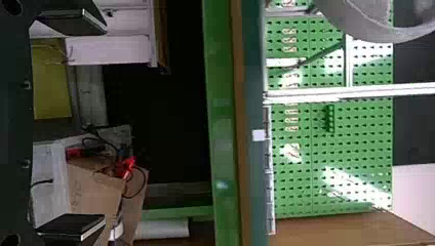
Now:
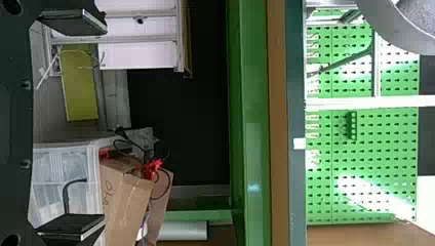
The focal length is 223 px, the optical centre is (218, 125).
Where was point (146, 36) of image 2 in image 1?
[117, 30]
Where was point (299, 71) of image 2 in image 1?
[257, 63]
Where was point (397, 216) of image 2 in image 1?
[374, 206]
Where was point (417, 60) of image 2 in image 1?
[390, 54]
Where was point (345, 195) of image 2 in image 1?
[324, 187]
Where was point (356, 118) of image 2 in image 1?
[334, 111]
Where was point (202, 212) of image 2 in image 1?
[182, 210]
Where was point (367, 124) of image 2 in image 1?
[345, 117]
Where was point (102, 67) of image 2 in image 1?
[70, 62]
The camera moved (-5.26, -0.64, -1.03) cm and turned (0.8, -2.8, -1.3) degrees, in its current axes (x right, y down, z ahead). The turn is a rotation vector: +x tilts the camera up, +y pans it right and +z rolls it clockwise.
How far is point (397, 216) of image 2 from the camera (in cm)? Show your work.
In image 1: (374, 206)
Lens distortion: small
Corrected for the turn = (374, 206) rotated by (-0.8, 2.8, 1.3) degrees = (390, 216)
Parallax in x = 390 - 397 = -7 px, too small to triangulate
Depth ≈ 128.3 cm
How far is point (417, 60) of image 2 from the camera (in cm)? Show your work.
In image 1: (390, 54)
Lens distortion: small
Corrected for the turn = (390, 54) rotated by (-0.8, 2.8, 1.3) degrees = (409, 59)
Parallax in x = 409 - 417 = -8 px, too small to triangulate
Depth ≈ 123.4 cm
